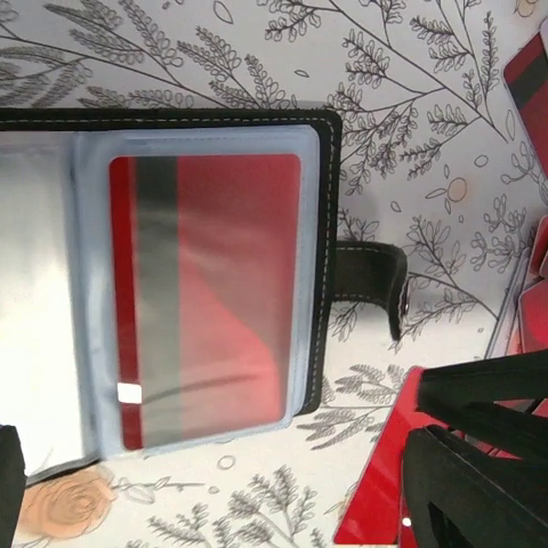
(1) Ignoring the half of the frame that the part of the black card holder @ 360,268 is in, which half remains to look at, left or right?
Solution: Left
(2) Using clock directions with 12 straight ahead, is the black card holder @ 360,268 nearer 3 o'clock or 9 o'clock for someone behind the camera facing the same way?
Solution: 3 o'clock
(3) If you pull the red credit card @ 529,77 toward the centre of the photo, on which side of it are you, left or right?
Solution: Left
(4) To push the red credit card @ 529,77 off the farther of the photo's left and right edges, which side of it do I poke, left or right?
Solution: Right
